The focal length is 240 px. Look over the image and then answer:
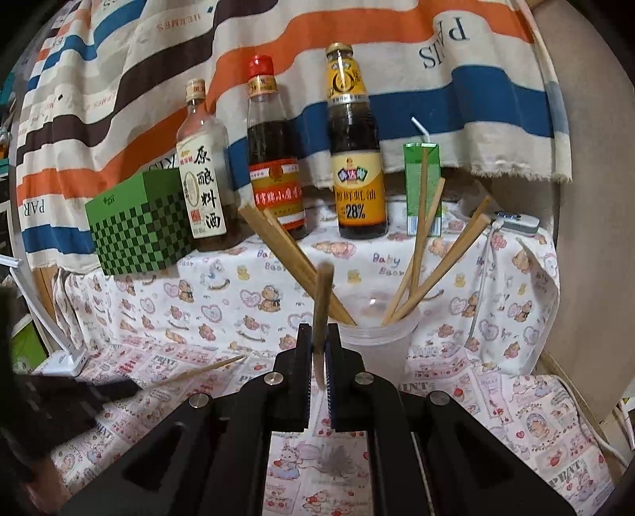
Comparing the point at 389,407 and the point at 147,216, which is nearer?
the point at 389,407

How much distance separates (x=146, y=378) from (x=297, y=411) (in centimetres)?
34.3

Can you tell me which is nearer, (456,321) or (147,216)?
(147,216)

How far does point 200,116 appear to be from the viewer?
255 millimetres

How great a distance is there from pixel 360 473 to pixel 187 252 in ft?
1.15

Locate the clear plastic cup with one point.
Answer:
[377,337]

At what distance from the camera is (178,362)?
0.31m

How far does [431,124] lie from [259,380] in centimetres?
33.2

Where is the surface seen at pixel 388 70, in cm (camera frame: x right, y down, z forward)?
(9.1, -25.3, 22.6)

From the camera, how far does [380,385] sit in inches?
2.86

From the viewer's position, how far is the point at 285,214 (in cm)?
28.6

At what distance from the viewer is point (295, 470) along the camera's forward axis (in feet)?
0.52

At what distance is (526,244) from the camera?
217 mm

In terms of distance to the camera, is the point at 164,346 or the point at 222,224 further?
the point at 164,346

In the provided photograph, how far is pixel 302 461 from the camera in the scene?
16.7cm

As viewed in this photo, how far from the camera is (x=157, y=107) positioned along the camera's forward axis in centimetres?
27.3

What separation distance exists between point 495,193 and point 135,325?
0.68 metres

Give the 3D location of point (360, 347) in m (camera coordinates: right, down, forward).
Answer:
(0.036, 0.067, 0.194)
